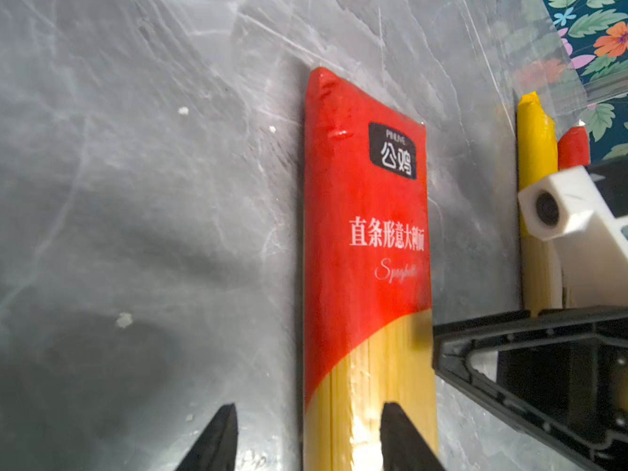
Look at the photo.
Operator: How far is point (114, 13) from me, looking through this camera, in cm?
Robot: Approx. 10.9 centimetres.
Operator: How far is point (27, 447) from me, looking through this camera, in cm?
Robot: Approx. 8.4 centimetres.
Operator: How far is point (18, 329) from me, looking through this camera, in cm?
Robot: Approx. 8.5 centimetres.
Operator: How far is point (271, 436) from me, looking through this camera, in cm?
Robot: Approx. 13.0 centimetres.
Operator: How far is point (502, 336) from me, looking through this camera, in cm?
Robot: Approx. 13.8 centimetres.
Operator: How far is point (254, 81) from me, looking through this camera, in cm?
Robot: Approx. 14.2 centimetres.
